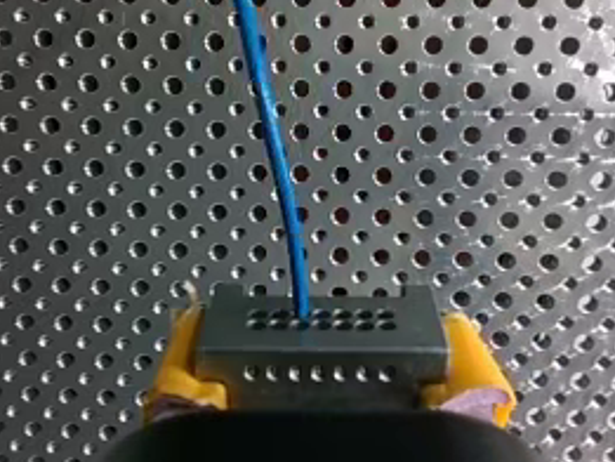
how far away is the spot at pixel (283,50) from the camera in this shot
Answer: 32.7 cm
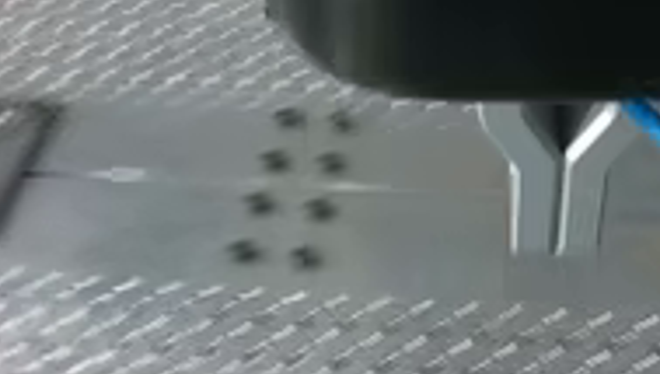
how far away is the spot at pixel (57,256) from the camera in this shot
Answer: 53.5 cm
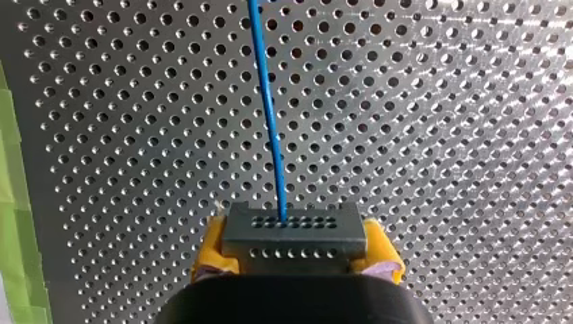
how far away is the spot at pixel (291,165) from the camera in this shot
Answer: 37.0 cm
